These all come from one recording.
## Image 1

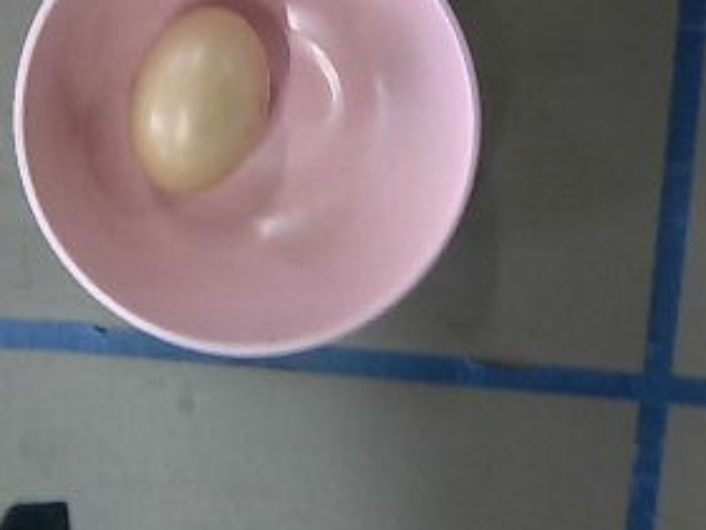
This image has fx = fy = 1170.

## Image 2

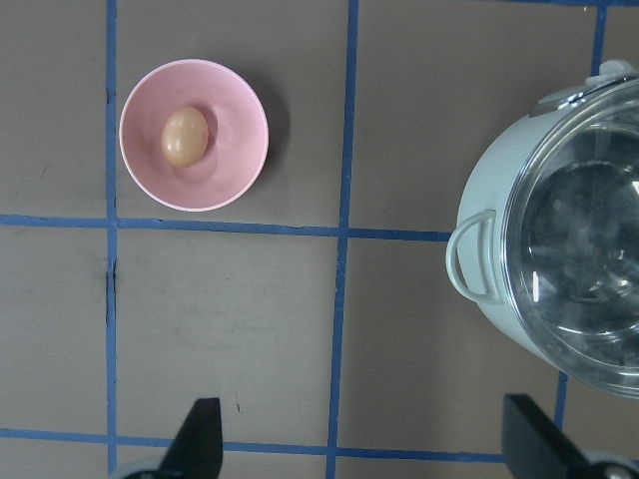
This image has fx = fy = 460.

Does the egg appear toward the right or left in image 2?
Left
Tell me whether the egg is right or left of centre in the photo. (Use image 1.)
Left
